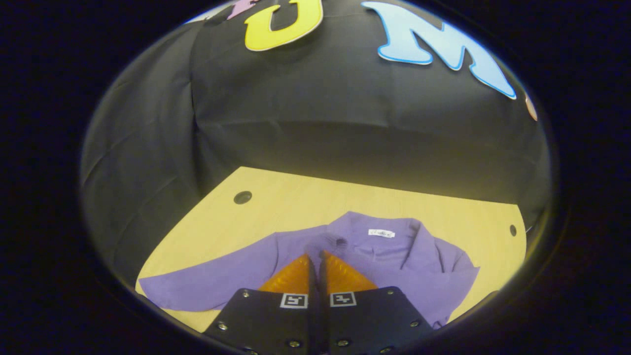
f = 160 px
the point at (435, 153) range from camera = 28 centimeters.
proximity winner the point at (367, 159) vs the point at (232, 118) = The point at (367, 159).
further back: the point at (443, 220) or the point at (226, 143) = The point at (226, 143).
